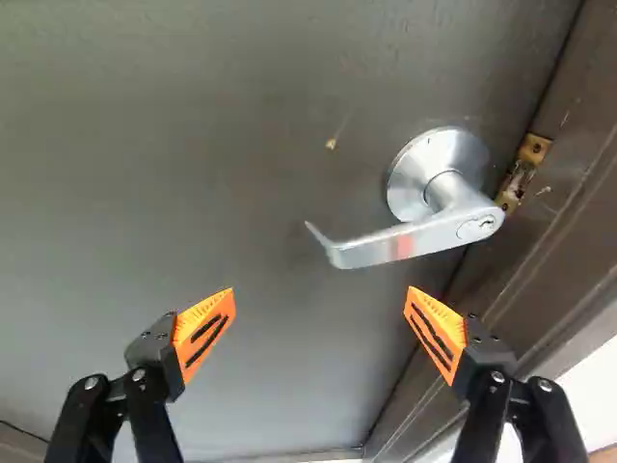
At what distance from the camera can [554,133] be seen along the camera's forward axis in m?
0.148

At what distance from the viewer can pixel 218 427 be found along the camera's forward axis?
439 mm

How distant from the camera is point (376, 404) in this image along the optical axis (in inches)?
17.38

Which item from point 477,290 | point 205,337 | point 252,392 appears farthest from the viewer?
point 252,392

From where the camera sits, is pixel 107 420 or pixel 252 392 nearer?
pixel 107 420

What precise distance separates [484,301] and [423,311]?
0.111 m

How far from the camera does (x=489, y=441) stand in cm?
7.8

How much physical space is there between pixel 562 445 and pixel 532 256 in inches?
5.41

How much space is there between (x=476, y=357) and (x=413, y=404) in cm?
34.1

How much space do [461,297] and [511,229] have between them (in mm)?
93

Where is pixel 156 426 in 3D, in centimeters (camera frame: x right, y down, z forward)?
(-5.9, 7.0, 8.4)

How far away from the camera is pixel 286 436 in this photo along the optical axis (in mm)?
500

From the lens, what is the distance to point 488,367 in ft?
0.360

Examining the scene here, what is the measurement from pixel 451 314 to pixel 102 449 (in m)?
0.183

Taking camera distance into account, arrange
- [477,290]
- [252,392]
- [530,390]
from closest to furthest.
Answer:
[530,390], [477,290], [252,392]

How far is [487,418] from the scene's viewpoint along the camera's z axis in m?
0.086

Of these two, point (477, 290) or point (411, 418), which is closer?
point (477, 290)

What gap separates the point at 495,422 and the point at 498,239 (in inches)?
6.34

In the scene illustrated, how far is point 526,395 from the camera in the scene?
98 mm

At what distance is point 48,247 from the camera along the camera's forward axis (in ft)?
0.634

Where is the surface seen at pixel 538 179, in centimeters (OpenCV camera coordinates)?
(16.2, -4.4, 16.2)

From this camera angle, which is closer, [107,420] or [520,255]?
[107,420]

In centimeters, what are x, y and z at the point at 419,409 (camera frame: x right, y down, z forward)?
(16.4, 26.3, 35.1)
